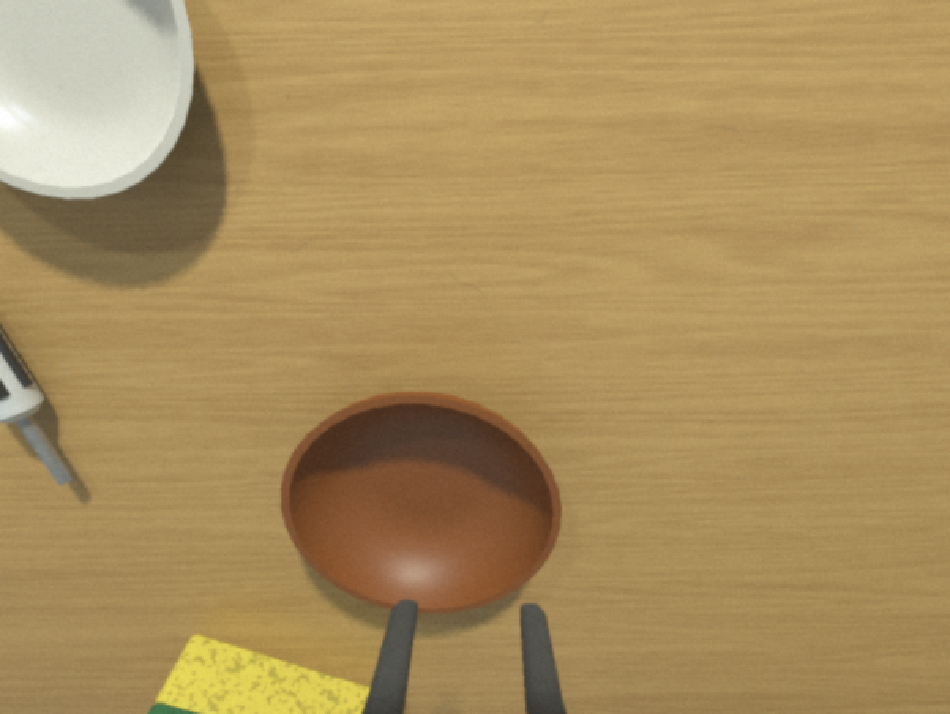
What two moves in the plane at right angles to the fingers would put the TCP in line with the bowl at (x=82, y=92) in m? Number only. Positive means right and down.
Answer: -0.110, -0.087
Gripper tips nearest to the bowl at (x=422, y=503) or the screwdriver at (x=13, y=392)?
Answer: bowl
Does reaching the sponge at (x=250, y=708) mean moving the hand left or right?
Answer: left
Tell me whether point (x=744, y=665) is above or below the gripper axis in the wrist view, and how far. In m, please. Number only. Positive means down.
Answer: 0.161
left/right distance from the fingertips to point (x=52, y=419)
In m, please. Number only. Use signs: + is right.
Answer: -0.162
What two moves in the plane at right angles to the fingers would put the TCP in line with point (x=816, y=84) in m? Number only. Positive means right and down.
Answer: 0.095, -0.089
how far is point (x=744, y=665) off the gripper centerline, left or right in m? Number only. Use signs: + is right.
Answer: 0.129
